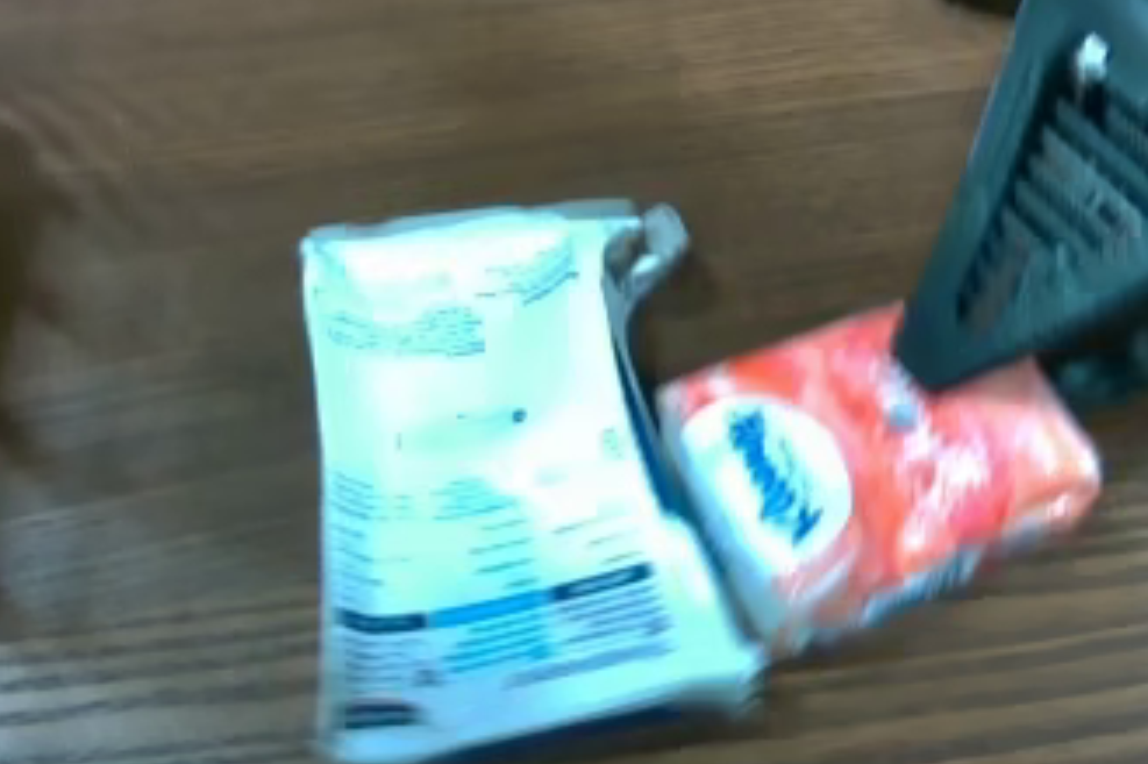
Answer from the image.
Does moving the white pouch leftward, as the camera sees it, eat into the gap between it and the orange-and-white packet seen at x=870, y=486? no
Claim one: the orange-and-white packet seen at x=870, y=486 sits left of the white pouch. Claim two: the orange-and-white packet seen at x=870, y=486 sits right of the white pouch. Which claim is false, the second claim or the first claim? the first claim
